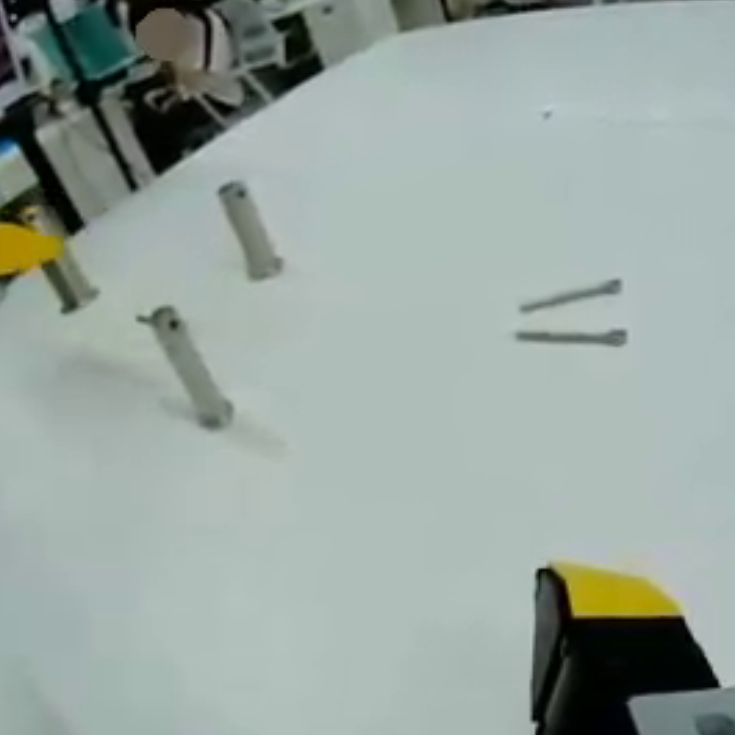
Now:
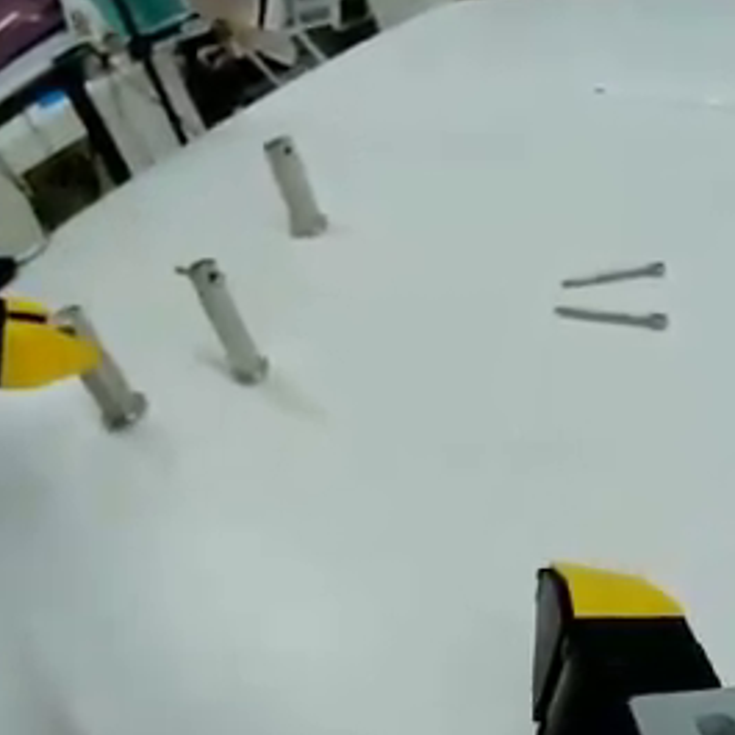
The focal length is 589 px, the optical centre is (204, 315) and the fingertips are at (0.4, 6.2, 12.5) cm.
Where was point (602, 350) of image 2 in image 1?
[562, 370]
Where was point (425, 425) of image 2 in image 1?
[393, 456]
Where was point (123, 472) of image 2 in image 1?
[99, 513]
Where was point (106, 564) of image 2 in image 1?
[89, 605]
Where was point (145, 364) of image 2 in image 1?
[113, 412]
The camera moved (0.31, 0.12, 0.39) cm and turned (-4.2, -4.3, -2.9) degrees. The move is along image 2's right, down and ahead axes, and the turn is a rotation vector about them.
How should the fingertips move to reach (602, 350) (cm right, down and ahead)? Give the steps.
Same point in image 1: (562, 370)
Lens distortion: too large to triangulate
Depth by eye ≈ 19.5 cm
Right of the camera ≈ 15.8 cm
Down from the camera ≈ 1.4 cm
From the fingertips = (right, down, depth) - fingertips = (15.8, 1.4, 19.5) - (0.4, 6.2, 12.5) = (15.4, -4.8, 7.0) cm
Between the fingers? no
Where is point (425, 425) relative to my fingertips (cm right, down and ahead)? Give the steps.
Same point in image 1: (393, 456)
Lens distortion: too large to triangulate
Depth by eye ≈ 21.0 cm
Right of the camera ≈ 8.4 cm
Down from the camera ≈ 4.2 cm
From the fingertips = (right, down, depth) - fingertips = (8.4, 4.2, 21.0) - (0.4, 6.2, 12.5) = (8.0, -2.0, 8.5) cm
Between the fingers? no
